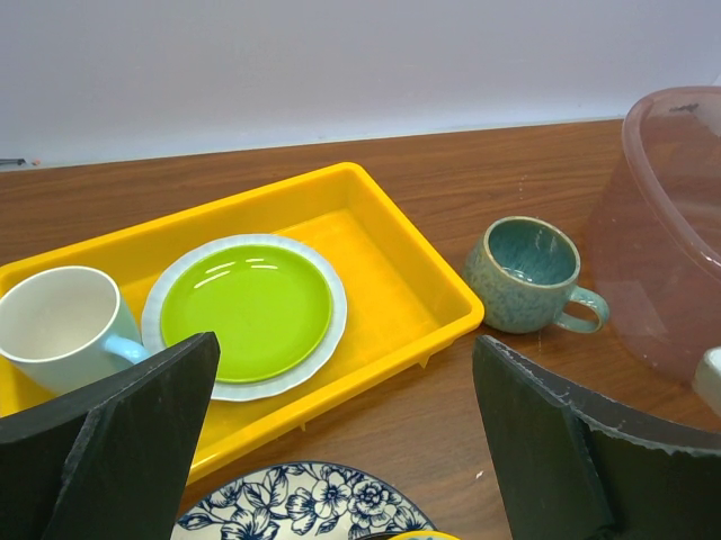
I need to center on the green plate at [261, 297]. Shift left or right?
From the hand's current position, the green plate at [261, 297] is to the left.
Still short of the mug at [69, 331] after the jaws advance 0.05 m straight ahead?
Yes
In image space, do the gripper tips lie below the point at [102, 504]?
No.
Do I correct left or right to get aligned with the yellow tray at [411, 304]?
The yellow tray lies to the gripper's right.
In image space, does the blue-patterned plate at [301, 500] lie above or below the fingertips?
In the photo, the blue-patterned plate at [301, 500] is below the fingertips.
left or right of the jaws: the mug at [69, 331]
To reach the mug at [69, 331], the hand has to go left.
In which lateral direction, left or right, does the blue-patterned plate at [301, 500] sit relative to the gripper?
In the photo, the blue-patterned plate at [301, 500] is found to the left of the gripper.
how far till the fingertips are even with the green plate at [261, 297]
Depth-wise, along the approach, the green plate at [261, 297] lies in front of the fingers by 0.188 m.
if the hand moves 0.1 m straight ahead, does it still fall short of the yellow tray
Yes
